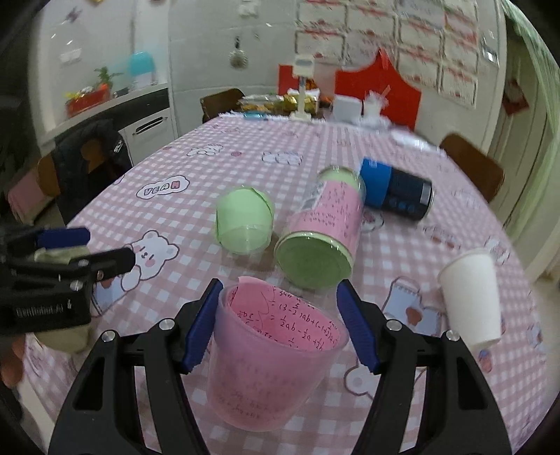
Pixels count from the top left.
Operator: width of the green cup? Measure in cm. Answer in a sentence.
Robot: The green cup measures 5.7 cm across.
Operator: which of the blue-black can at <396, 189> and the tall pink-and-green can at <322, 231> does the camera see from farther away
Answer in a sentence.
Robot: Of the two, the blue-black can at <396, 189> and the tall pink-and-green can at <322, 231>, the farther is the blue-black can.
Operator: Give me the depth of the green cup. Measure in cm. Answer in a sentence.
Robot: From the lens, the green cup is about 19.2 cm away.
